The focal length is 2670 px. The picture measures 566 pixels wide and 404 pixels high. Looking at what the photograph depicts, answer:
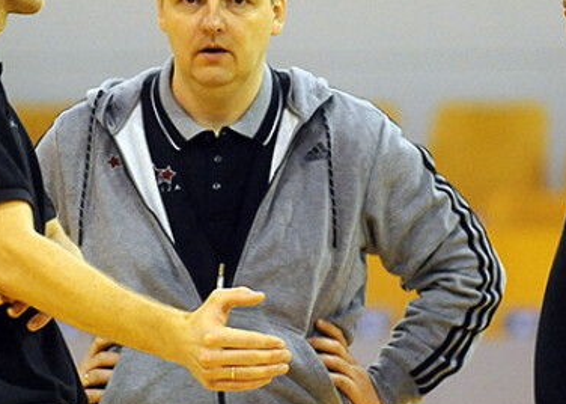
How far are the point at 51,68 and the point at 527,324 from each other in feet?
14.2

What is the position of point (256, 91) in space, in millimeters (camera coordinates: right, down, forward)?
(-66, -279, 6722)

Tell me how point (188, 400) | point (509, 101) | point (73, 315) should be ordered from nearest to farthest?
point (73, 315) → point (188, 400) → point (509, 101)

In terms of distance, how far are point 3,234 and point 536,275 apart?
8.68m

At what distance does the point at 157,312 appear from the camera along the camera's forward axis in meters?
4.74

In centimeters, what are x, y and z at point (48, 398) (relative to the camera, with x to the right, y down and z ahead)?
(-45, 38, 514)

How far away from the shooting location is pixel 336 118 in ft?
22.0

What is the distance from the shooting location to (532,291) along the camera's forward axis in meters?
13.2

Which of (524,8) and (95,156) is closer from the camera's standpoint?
(95,156)

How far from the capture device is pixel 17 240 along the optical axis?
4754 mm

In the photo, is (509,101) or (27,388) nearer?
(27,388)

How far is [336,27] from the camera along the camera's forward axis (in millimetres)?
16140

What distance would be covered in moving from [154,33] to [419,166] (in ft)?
31.9

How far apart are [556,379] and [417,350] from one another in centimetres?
117

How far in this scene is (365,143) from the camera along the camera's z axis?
664 cm

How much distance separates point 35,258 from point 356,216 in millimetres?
1873

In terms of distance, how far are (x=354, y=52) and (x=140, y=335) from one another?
11322mm

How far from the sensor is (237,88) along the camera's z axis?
6601 millimetres

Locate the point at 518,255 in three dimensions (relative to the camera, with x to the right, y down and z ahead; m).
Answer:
(1.18, 0.27, 13.34)

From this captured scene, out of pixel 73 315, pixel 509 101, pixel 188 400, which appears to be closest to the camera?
pixel 73 315

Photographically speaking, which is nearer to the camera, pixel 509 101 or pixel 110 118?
pixel 110 118

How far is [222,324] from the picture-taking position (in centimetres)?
471

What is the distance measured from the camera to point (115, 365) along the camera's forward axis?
21.1 feet
